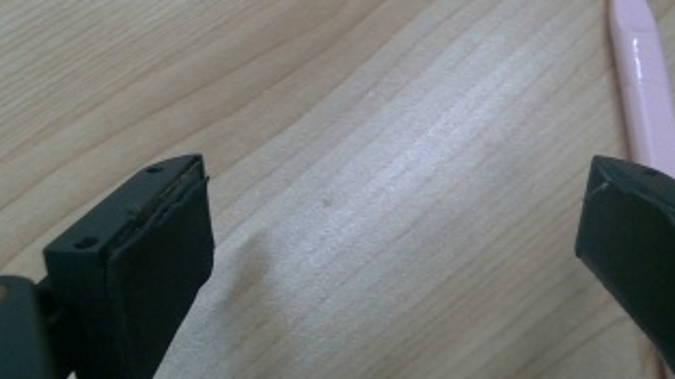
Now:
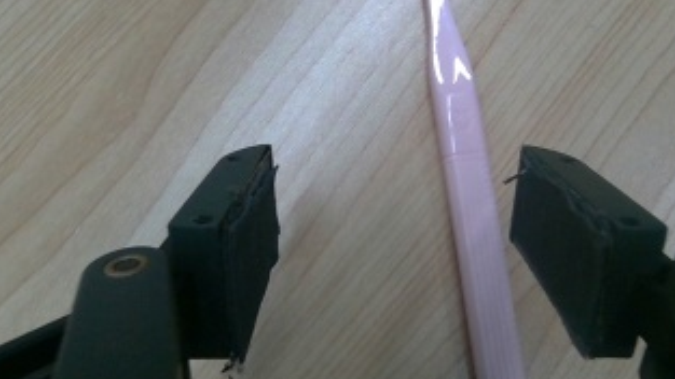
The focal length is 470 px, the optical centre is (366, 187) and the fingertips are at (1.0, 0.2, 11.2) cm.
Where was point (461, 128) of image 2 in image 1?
[645, 60]
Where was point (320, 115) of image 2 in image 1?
[500, 42]
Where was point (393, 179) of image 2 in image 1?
[568, 104]
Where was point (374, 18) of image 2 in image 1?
out of view
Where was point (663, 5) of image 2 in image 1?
out of view
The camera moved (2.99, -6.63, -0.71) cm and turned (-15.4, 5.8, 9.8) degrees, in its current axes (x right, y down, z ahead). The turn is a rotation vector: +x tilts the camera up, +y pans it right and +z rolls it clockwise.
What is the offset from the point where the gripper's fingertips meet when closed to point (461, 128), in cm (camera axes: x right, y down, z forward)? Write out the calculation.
In image 1: (645, 60)
Lens distortion: small
With the camera's turn undone = (645, 60) rotated by (15.4, -5.8, -9.8) degrees = (577, -126)
Disparity in y = -126 - 128 = -254 px
Pixels from centre = -126 - 187 = -313 px
Depth = (focal length * move down - pixels from centre * move ahead) / disparity = (470 * (-6.63) - (-313) * (-0.71)) / (-254) = (-3116.1 - 222.23) / (-254) = -3338.33 / (-254) = 13.1 cm
Right of the camera = (x - centre x) * depth / focal length = (461 - 366) * 13.1 / 470 = 2.6 cm
Down from the camera = (y - centre y) * depth / focal length = (128 - 187) * 13.1 / 470 = -1.6 cm
Offset = (right, down, depth) - fingertips = (2.6, -1.6, 13.1) - (1.0, 0.2, 11.2) = (1.6, -1.8, 1.9) cm
If I closed now, would that point be between the fingertips? no
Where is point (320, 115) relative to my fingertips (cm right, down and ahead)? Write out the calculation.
In image 1: (500, 42)
Lens distortion: small
With the camera's turn undone = (500, 42) rotated by (15.4, -5.8, -9.8) degrees = (424, -127)
Disparity in y = -127 - 115 = -242 px
Pixels from centre = -127 - 187 = -314 px
Depth = (focal length * move down - pixels from centre * move ahead) / disparity = (470 * (-6.63) - (-314) * (-0.71)) / (-242) = (-3116.1 - 222.94) / (-242) = -3339.04 / (-242) = 13.8 cm
Right of the camera = (x - centre x) * depth / focal length = (320 - 366) * 13.8 / 470 = -1.4 cm
Down from the camera = (y - centre y) * depth / focal length = (115 - 187) * 13.8 / 470 = -2.1 cm
Offset = (right, down, depth) - fingertips = (-1.4, -2.1, 13.8) - (1.0, 0.2, 11.2) = (-2.4, -2.3, 2.6) cm
If I closed now, would that point be between the fingertips? no
